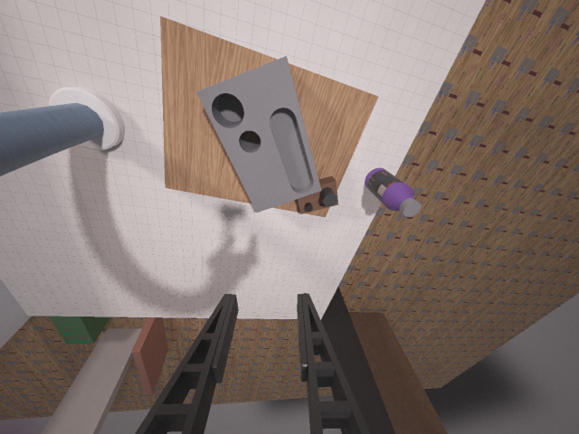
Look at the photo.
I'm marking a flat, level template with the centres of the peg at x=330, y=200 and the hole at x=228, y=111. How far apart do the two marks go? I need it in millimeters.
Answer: 235mm
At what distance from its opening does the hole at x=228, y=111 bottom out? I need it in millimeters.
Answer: 60mm
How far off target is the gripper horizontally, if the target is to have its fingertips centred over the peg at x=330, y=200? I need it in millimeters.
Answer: 161mm
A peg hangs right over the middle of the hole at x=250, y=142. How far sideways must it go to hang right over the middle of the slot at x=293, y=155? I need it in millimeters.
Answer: 72mm
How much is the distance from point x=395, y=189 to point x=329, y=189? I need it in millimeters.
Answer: 119mm
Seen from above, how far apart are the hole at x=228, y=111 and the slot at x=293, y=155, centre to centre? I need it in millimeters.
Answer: 115mm
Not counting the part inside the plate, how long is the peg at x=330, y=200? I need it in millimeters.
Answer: 29mm
